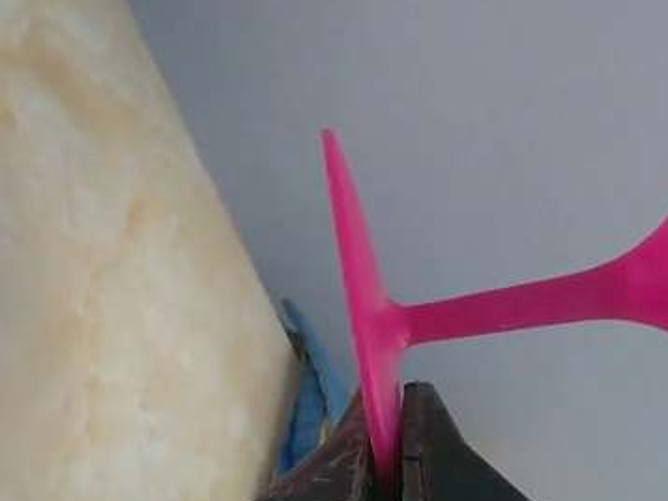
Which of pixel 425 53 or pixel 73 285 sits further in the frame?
pixel 425 53

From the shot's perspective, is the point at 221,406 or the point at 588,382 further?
the point at 588,382

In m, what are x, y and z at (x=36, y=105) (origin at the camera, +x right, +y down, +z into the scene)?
(-0.081, -0.040, 0.214)

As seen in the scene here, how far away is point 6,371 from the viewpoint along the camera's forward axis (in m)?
0.178

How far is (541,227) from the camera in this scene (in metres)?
0.353

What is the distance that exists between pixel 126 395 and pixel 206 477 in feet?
0.146

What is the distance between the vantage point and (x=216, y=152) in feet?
1.166

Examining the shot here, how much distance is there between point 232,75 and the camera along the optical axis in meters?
0.338

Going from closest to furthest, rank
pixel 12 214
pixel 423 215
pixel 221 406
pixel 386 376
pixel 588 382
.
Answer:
pixel 386 376 → pixel 12 214 → pixel 221 406 → pixel 423 215 → pixel 588 382

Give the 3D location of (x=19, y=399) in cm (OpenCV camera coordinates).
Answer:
(-7.3, 3.5, 17.9)

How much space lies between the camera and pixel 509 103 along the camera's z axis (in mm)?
324

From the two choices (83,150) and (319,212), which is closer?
(83,150)

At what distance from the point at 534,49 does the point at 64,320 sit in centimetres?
21.8

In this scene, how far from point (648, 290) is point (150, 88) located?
0.204 metres

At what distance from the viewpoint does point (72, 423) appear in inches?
7.58

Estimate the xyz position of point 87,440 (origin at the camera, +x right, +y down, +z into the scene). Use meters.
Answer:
(-0.064, 0.050, 0.196)

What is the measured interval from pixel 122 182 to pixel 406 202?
0.502 ft

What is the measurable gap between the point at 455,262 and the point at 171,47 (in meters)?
0.166

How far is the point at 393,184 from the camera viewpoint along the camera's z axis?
1.160ft

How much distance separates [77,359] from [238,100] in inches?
6.82

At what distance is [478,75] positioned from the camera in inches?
12.62

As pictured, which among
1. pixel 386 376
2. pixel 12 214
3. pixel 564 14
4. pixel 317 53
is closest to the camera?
pixel 386 376

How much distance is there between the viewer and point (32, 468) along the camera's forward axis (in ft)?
0.577
